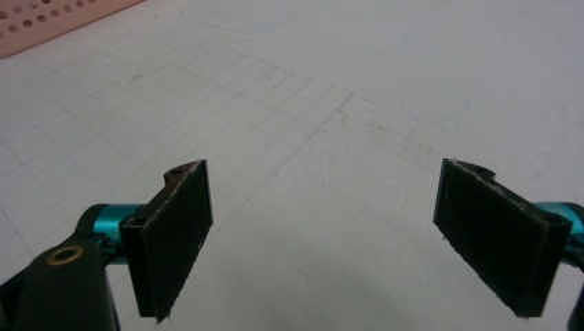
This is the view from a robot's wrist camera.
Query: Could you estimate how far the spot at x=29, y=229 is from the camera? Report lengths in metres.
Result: around 0.175m
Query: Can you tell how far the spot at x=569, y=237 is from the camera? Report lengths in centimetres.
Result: around 6.6cm
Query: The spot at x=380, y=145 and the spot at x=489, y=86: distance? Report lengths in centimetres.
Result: around 10.8cm
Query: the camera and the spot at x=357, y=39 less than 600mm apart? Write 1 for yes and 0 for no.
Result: 1
